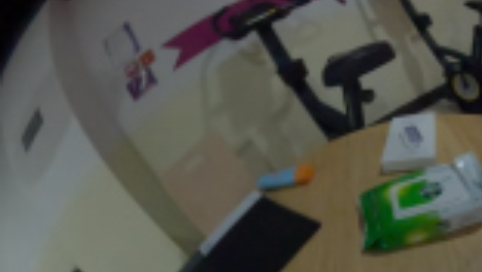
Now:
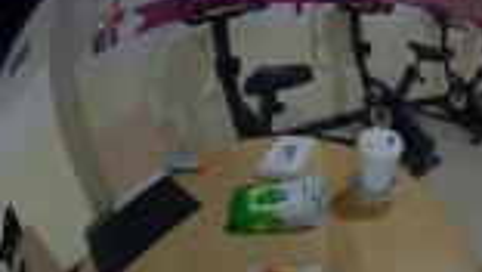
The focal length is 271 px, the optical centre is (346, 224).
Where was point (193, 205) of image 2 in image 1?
[308, 226]
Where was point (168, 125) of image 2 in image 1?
[246, 146]
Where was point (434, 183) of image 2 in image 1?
out of view
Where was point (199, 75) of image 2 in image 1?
[263, 90]
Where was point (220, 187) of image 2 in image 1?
[339, 195]
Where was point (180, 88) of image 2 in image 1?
[247, 107]
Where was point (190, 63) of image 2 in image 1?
[248, 80]
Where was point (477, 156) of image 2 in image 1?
out of view
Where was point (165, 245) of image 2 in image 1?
out of view
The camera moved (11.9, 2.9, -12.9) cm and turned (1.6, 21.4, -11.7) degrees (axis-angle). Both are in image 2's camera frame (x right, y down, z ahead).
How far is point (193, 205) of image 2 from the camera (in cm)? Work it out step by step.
Match in image 1: (308, 226)
Lens distortion: too large to triangulate
Depth by eye ≈ 56.4 cm
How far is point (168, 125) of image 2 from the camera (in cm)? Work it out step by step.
Match in image 1: (246, 146)
Lens distortion: too large to triangulate
Depth by eye ≈ 162.6 cm
